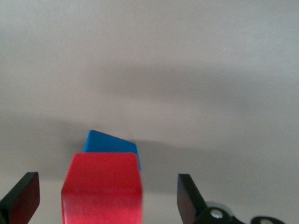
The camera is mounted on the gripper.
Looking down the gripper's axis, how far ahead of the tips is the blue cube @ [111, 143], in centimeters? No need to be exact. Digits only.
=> 6
